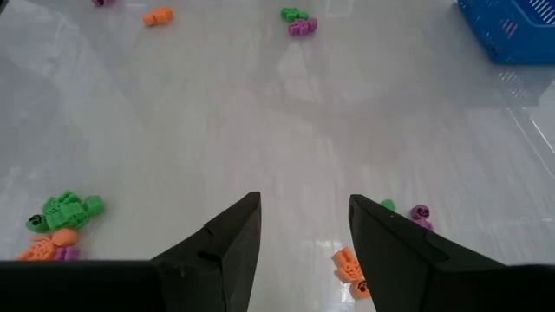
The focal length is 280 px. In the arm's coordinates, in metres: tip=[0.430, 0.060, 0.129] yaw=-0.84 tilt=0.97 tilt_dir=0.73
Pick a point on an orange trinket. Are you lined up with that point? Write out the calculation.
Orange trinket: pixel (348, 269)
Where the gripper would land, going straight down: (291, 278)
Offset right in the picture ~ 0.041 m
Offset up in the picture ~ 0.004 m
Picture right, in the arm's axes = (cos(yaw), sin(yaw)) = (cos(-0.84), sin(-0.84)) = (0.667, -0.745)
Picture up, in the arm's axes = (-sin(yaw), cos(yaw)) = (0.745, 0.667)
Move = offset right * picture right + offset up * picture up = 0.041 * (0.667, -0.745) + 0.004 * (0.745, 0.667) = (0.030, -0.028) m
Target = tip + move = (0.430, 0.060) + (0.030, -0.028) = (0.460, 0.032) m
Length of the move = sqrt(0.030**2 + (-0.028)**2) = 0.041 m
Lined up (within 0.02 m)? 0.041 >= 0.02, so no
